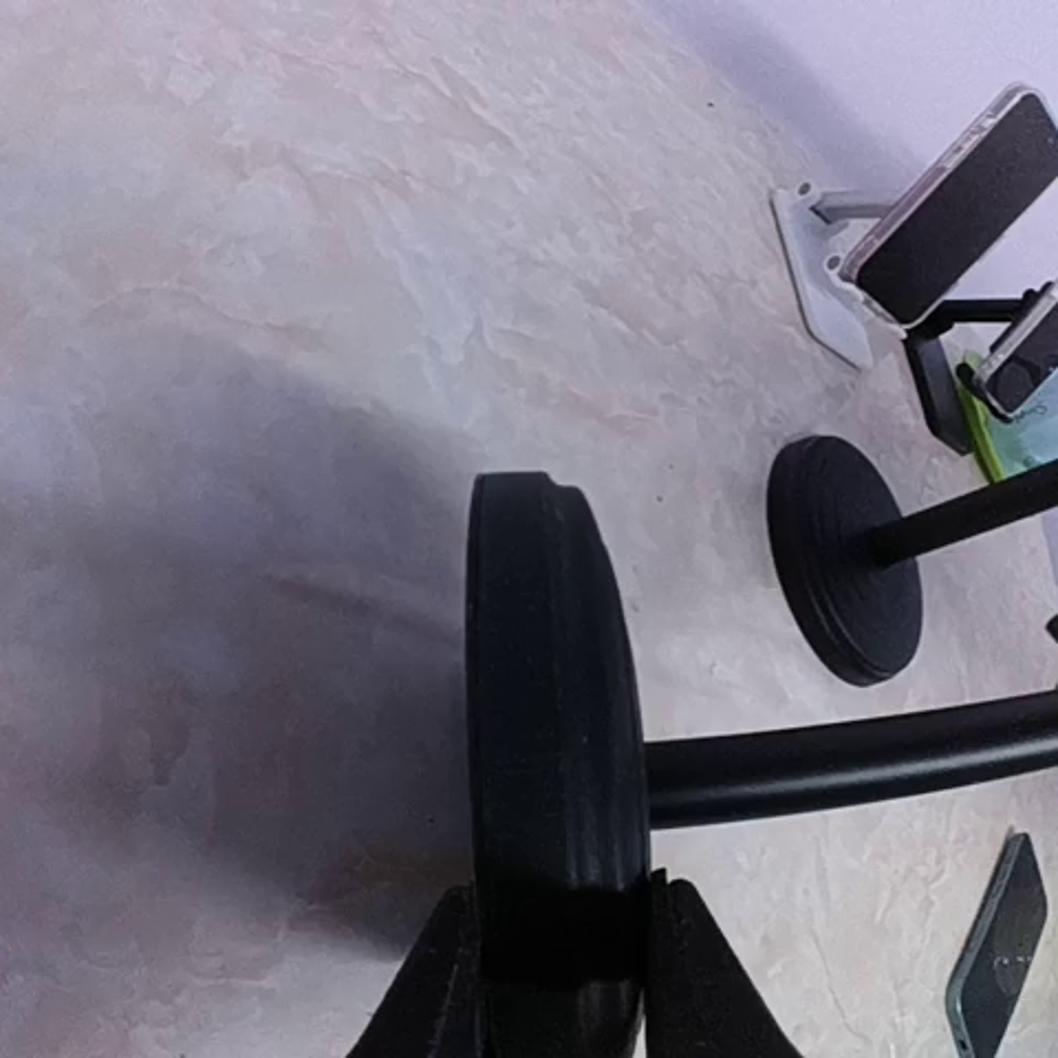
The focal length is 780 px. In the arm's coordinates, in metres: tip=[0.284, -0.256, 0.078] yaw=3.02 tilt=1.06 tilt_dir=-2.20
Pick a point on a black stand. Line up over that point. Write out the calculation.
Black stand: pixel (847, 549)
Going straight down, the gripper lands at: (330, 888)
Offset right in the image ≈ 0.209 m
Offset up in the image ≈ 0.122 m
Image right, in the arm's axes = (cos(yaw), sin(yaw)) = (cos(3.02), sin(3.02)) = (-0.993, 0.121)
Image up, in the arm's axes = (-sin(yaw), cos(yaw)) = (-0.121, -0.993)
Move = offset right × image right + offset up × image up = 0.209 × (-0.993, 0.121) + 0.122 × (-0.121, -0.993) = (-0.222, -0.096) m
New position = tip + move = (0.284, -0.256) + (-0.222, -0.096) = (0.062, -0.352) m
Distance to move = √((-0.222)² + (-0.096)²) = 0.242 m
Lined up to begin with (within 0.02 m)? 0.242 ≥ 0.02, so no
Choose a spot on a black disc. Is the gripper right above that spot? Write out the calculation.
Black disc: pixel (856, 607)
Going straight down, the gripper lands at: (330, 888)
Offset right in the image ≈ 0.210 m
Offset up in the image ≈ 0.098 m
Image right, in the arm's axes = (cos(yaw), sin(yaw)) = (cos(3.02), sin(3.02)) = (-0.993, 0.121)
Image up, in the arm's axes = (-sin(yaw), cos(yaw)) = (-0.121, -0.993)
Move = offset right × image right + offset up × image up = 0.210 × (-0.993, 0.121) + 0.098 × (-0.121, -0.993) = (-0.220, -0.072) m
New position = tip + move = (0.284, -0.256) + (-0.220, -0.072) = (0.064, -0.328) m
Distance to move = √((-0.220)² + (-0.072)²) = 0.231 m
Lined up (within 0.02 m)? 0.231 ≥ 0.02, so no
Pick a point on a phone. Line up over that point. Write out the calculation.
Phone: pixel (1008, 155)
Going straight down, the gripper lands at: (330, 888)
Offset right in the image ≈ 0.252 m
Offset up in the image ≈ 0.309 m
Image right, in the arm's axes = (cos(yaw), sin(yaw)) = (cos(3.02), sin(3.02)) = (-0.993, 0.121)
Image up, in the arm's axes = (-sin(yaw), cos(yaw)) = (-0.121, -0.993)
Move = offset right × image right + offset up × image up = 0.252 × (-0.993, 0.121) + 0.309 × (-0.121, -0.993) = (-0.288, -0.276) m
New position = tip + move = (0.284, -0.256) + (-0.288, -0.276) = (-0.004, -0.532) m
Distance to move = √((-0.288)² + (-0.276)²) = 0.399 m
Lined up to begin with (within 0.02 m)? 0.399 ≥ 0.02, so no
